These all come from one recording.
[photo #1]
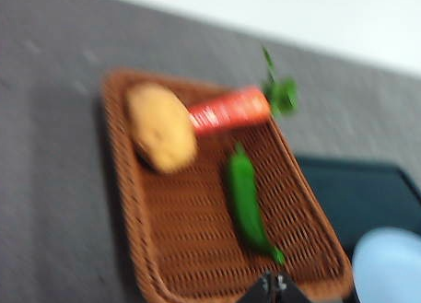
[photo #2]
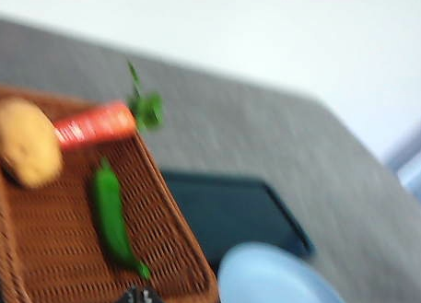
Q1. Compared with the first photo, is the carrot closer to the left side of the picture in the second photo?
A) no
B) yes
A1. B

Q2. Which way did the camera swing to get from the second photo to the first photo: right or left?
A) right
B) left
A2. B

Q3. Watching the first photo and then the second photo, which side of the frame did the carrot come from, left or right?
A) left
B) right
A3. B

